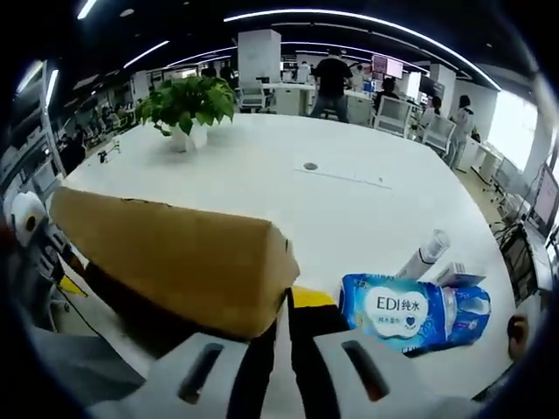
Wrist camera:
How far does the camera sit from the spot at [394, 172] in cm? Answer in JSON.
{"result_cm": 51.8}

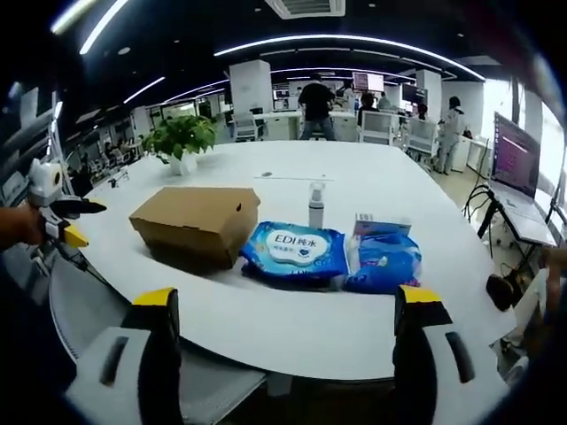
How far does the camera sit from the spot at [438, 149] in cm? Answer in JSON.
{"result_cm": 229.2}

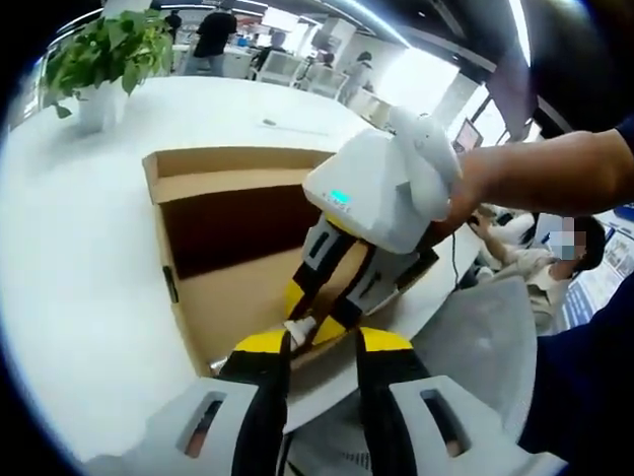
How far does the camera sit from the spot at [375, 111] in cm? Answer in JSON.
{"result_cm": 382.0}

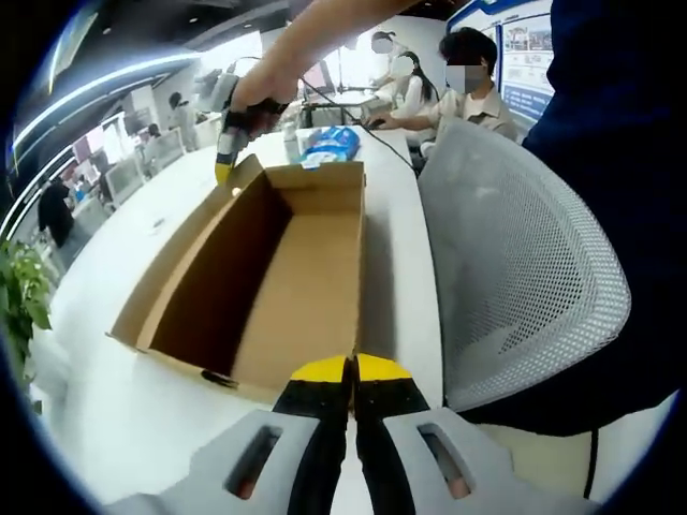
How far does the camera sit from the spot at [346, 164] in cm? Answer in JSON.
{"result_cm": 29.7}

